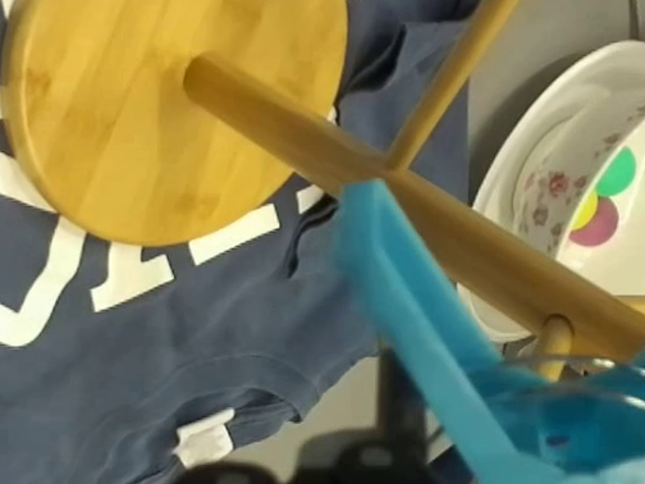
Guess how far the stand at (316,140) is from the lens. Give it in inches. 13.8 inches
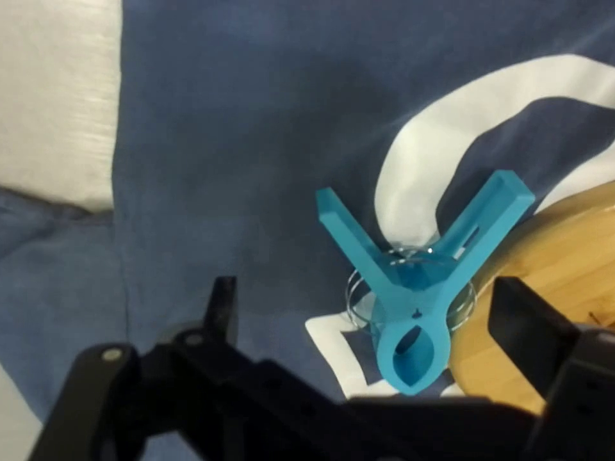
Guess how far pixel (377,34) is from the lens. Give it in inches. 6.6 inches
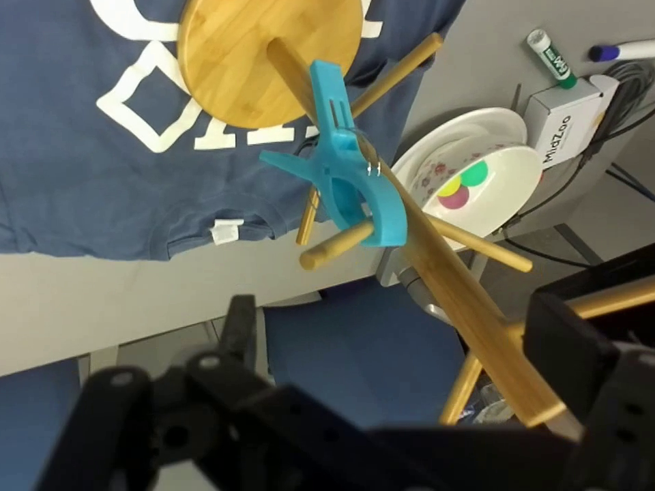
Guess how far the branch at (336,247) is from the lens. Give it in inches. 9.7 inches
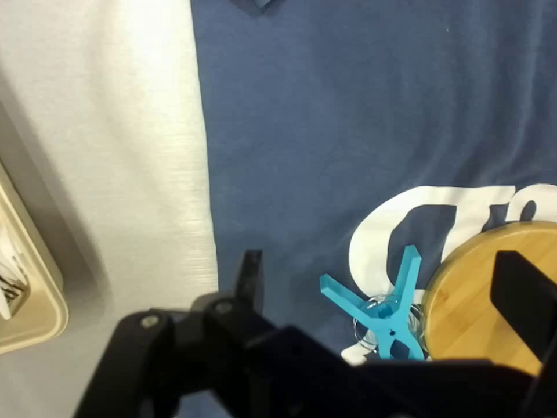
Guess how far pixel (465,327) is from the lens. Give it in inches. 13.5 inches
